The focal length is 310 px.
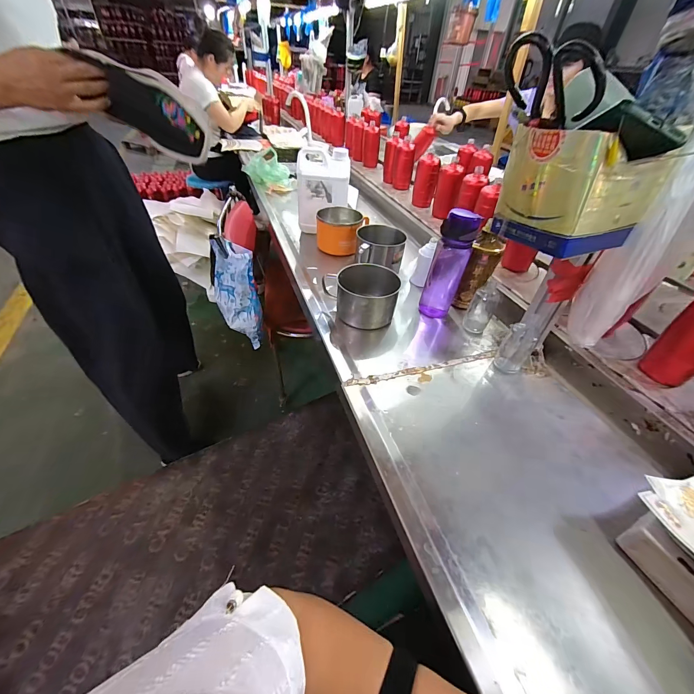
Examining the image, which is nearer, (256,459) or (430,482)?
(430,482)

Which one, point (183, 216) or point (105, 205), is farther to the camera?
point (183, 216)

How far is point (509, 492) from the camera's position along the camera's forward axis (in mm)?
449

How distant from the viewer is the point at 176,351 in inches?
41.95

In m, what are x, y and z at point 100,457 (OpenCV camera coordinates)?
(-0.850, 0.380, 1.082)

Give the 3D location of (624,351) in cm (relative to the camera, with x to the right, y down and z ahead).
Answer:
(59.9, 0.9, 67.8)

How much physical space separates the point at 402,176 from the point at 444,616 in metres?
1.415

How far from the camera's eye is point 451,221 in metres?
0.605

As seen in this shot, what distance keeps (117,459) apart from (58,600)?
404mm

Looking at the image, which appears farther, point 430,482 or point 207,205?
point 207,205

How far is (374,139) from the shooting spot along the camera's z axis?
1.514 m

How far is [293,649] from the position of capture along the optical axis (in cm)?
24.0

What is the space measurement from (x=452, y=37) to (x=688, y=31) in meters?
1.627

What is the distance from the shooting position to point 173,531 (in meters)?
0.877

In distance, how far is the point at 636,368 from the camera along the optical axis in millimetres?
636

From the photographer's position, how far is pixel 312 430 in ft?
3.795

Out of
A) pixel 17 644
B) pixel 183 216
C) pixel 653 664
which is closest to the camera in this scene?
pixel 653 664

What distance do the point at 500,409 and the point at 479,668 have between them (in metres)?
0.362

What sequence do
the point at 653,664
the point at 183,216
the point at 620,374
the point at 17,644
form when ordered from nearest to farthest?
the point at 653,664, the point at 620,374, the point at 17,644, the point at 183,216

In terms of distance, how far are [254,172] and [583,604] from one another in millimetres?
1516

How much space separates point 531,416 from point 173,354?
1039 mm

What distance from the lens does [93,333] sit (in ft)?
2.566

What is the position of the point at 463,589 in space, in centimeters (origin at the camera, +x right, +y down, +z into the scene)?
(13.0, 27.0, 35.0)
